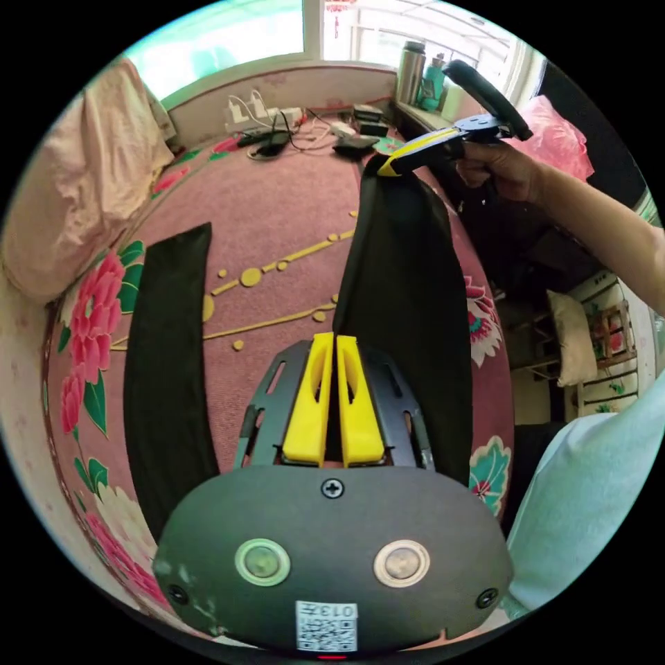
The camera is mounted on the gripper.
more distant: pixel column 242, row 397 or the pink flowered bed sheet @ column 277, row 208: the pink flowered bed sheet @ column 277, row 208
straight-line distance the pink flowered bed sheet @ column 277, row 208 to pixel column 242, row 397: 36.7 cm
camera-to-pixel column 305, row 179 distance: 36.6 cm
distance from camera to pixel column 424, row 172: 39.2 cm
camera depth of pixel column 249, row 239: 32.4 cm
